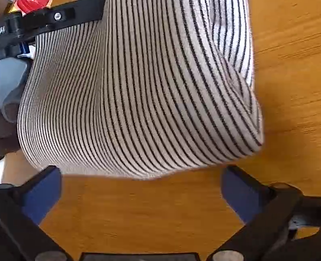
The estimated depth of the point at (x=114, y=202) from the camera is 9.1 inches.
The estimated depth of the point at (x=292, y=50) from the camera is 6.3 inches.
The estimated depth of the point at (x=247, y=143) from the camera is 5.5 inches.
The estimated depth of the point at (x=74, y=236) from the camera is 10.0 inches.
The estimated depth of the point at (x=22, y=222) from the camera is 2.8 inches.
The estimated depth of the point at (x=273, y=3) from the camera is 7.0 inches.
